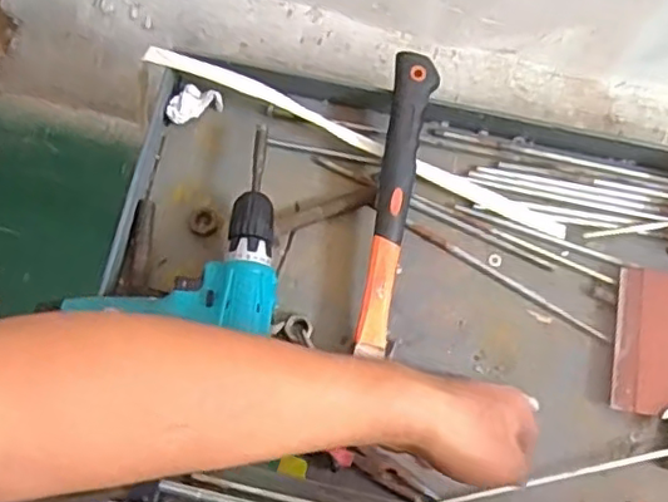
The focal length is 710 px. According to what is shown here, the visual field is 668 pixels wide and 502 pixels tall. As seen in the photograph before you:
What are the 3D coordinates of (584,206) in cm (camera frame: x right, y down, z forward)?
(24.3, -4.3, 71.5)

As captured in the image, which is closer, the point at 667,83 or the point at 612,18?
the point at 612,18

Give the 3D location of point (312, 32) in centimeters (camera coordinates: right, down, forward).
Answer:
(-4.2, -40.7, 134.9)

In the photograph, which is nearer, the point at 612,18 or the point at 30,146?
the point at 612,18

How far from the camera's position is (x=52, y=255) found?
4.617 ft

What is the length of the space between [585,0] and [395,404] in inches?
38.75

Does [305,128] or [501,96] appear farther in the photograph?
[501,96]

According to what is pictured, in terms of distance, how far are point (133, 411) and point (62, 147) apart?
4.198 ft

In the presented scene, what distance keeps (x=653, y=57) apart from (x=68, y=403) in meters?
1.243

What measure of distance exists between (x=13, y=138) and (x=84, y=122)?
0.146 m

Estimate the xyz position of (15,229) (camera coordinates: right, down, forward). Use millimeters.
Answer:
(-647, -45, 1406)

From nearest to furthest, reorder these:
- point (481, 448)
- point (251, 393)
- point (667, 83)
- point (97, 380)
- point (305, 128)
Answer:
point (97, 380), point (251, 393), point (481, 448), point (305, 128), point (667, 83)

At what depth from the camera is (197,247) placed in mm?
700

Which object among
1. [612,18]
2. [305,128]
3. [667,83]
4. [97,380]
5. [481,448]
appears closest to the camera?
[97,380]

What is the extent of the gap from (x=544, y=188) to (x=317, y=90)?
0.816 feet

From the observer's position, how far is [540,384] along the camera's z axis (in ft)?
2.194

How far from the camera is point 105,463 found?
0.939 feet

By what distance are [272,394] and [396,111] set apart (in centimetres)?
41.7

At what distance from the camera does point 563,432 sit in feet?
2.158

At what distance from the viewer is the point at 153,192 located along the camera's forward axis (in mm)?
707

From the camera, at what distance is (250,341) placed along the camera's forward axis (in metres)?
0.319

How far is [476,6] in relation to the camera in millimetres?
1227

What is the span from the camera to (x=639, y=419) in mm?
661
